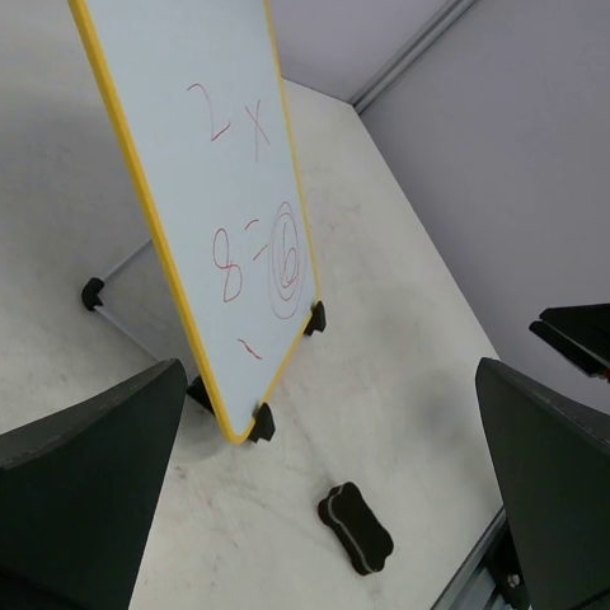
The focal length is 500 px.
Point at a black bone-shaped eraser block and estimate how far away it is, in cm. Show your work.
Pixel: (345, 511)
Opposite edges: (330, 490), (382, 567)
Size in pixels = √((382 - 330)² + (567 - 490)²) = 93 px
Real size ≈ 7.4 cm
Depth = focal length × real size / size in pixels = 500 × 7.4 / 93 = 39.8 cm
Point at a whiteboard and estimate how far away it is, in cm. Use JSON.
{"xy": [186, 69], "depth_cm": 27.8}
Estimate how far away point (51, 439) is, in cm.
8.7
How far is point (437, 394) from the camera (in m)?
0.655
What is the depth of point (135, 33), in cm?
23.9
